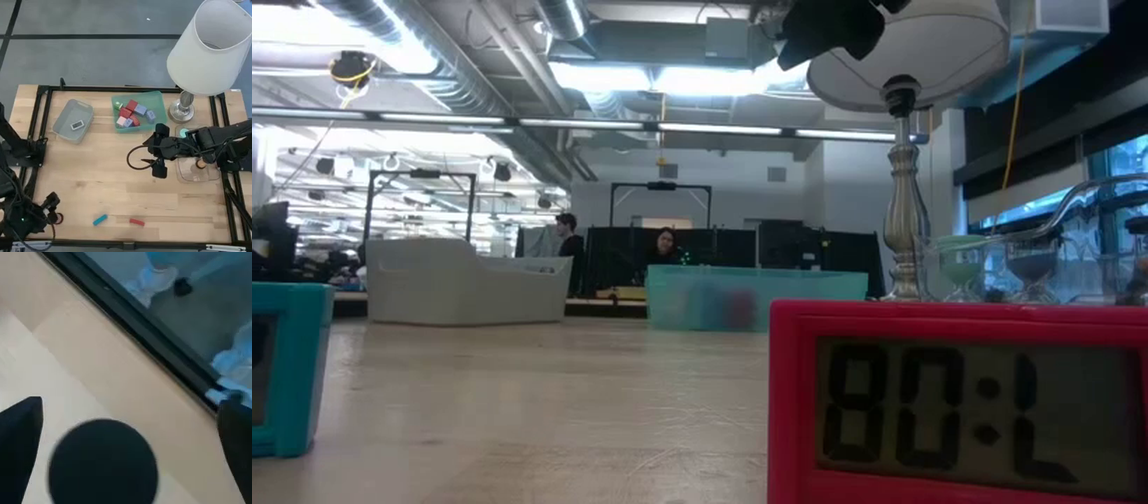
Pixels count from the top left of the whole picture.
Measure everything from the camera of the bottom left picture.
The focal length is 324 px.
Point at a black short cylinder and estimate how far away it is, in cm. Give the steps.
Location: (103, 474)
Opposite edges: (48, 475), (157, 475)
Apparent size = 157 - 48 = 109 px
Real size ≈ 4.4 cm
Depth = focal length * real size / apparent size = 324 * 4.4 / 109 = 13.1 cm
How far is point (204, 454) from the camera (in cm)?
22.4
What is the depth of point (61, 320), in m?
0.255
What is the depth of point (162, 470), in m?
0.222
